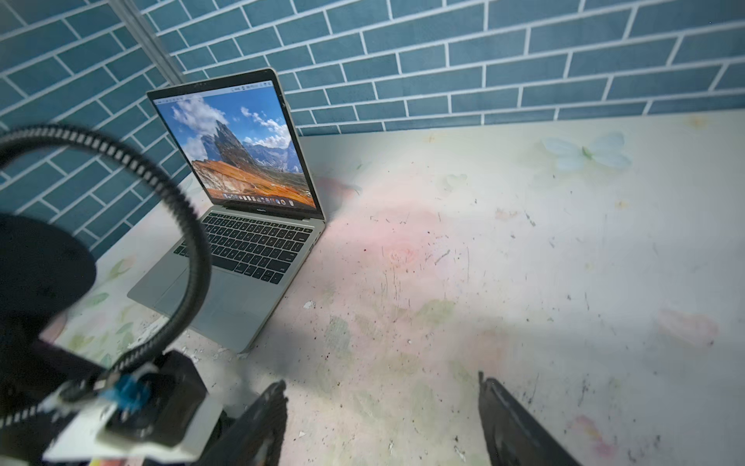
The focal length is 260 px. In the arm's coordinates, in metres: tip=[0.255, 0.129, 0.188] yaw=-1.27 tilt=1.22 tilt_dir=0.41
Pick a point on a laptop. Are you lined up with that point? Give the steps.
Laptop: pixel (226, 119)
Where the gripper would land if lowered vertically: (434, 454)
Offset right in the image ~ -0.236 m
Offset up in the image ~ 0.354 m
Image right, in the arm's axes = (cos(yaw), sin(yaw)) = (cos(-1.27), sin(-1.27)) = (0.296, -0.955)
Image up, in the arm's axes = (-sin(yaw), cos(yaw)) = (0.955, 0.296)
Move = offset right * image right + offset up * image up = -0.236 * (0.296, -0.955) + 0.354 * (0.955, 0.296) = (0.268, 0.330) m
New position = tip + move = (0.255, 0.129) + (0.268, 0.330) = (0.523, 0.459) m
Length of the move = sqrt(0.268**2 + 0.330**2) = 0.425 m
Lined up (within 0.02 m)? 0.425 >= 0.02, so no
